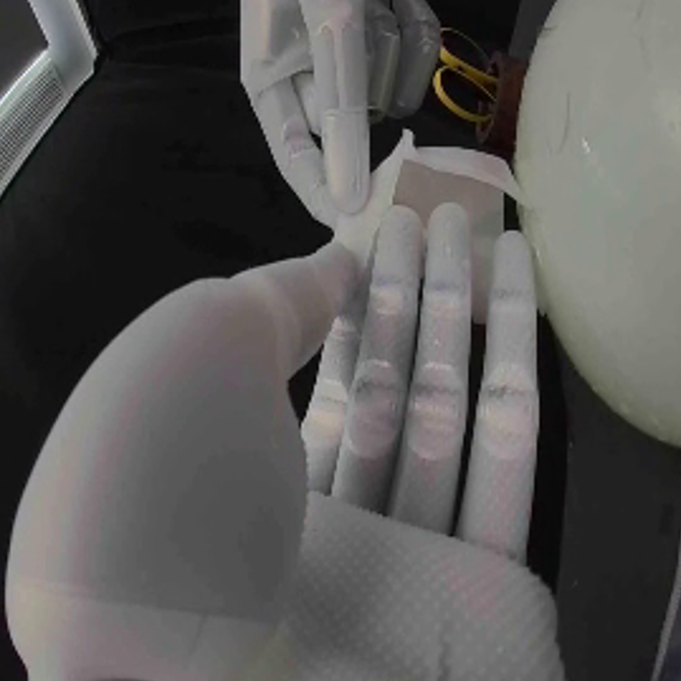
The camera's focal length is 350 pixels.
1. How far away from the viewer does point column 269, row 254 sit (cm)? Leave out the unit.
74.8
2. At what distance from the camera does point column 59, row 150 appear (cm)? Leave out the unit.
90.5
3. Which is farther out, point column 148, row 1 or point column 170, row 259?
point column 148, row 1
4. Less than 49 centimetres from the camera: is that where point column 229, row 77 is?
No
5. Guess how far point column 18, row 6 is from the lens. Use cm. Leave out the unit.
65.6
6. What's the distance from my viewpoint to point column 120, row 79 (cm)? Leave out the unit.
103.5
7. What distance separates point column 148, row 1 from point column 18, row 6 (cm)? Leave out the unit.
52.7
